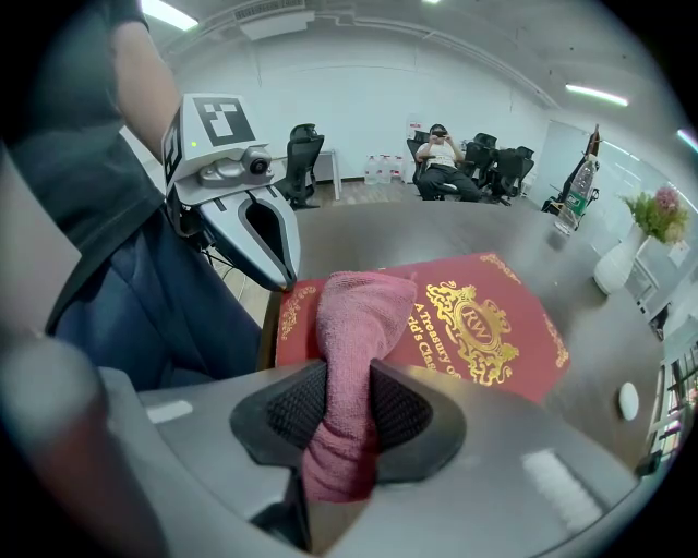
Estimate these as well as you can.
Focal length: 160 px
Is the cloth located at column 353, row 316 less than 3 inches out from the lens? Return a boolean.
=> False
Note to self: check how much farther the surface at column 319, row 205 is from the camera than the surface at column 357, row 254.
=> About 76.3 inches.
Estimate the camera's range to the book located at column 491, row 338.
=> About 4.3 inches.
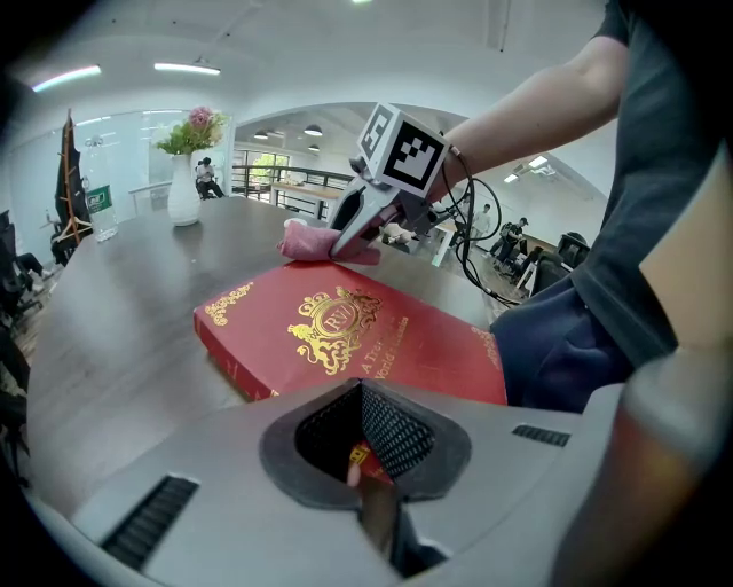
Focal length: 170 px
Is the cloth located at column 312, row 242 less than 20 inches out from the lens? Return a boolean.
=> True
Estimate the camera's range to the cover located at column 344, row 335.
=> About 5.6 inches.
